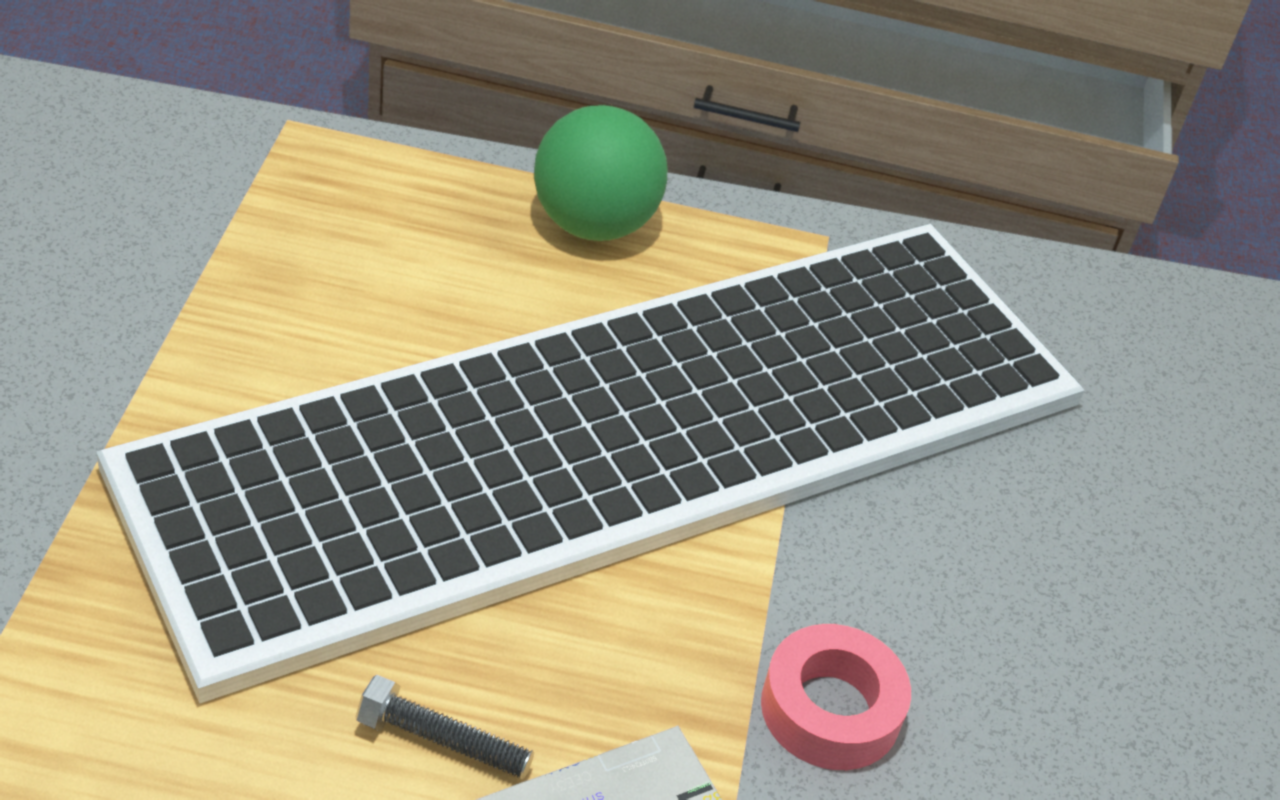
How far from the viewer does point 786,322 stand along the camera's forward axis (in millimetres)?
844

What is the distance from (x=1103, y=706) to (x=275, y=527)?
1.140ft

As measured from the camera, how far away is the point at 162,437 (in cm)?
74.7

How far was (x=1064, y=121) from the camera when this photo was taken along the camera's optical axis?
6.180ft

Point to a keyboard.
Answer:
(563, 451)

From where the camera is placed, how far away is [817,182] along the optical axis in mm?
1982

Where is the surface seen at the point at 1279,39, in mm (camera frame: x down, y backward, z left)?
(-502, -2463, -891)

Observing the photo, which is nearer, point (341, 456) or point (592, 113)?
point (341, 456)

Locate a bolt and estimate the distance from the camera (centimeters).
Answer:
[438, 728], 66.5 centimeters

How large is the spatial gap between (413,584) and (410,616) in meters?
0.01

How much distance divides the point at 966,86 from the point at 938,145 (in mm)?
171

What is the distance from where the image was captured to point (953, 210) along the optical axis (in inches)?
77.53

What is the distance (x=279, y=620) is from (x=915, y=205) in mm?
1399

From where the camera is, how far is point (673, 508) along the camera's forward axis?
756 millimetres

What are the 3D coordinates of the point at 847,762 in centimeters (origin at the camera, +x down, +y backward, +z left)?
(14.1, -68.7, -8.1)

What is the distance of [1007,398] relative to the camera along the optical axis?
2.725 ft

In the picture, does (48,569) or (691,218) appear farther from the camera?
(691,218)

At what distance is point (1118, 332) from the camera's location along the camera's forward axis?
89.7 centimetres

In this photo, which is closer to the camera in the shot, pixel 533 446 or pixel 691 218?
pixel 533 446
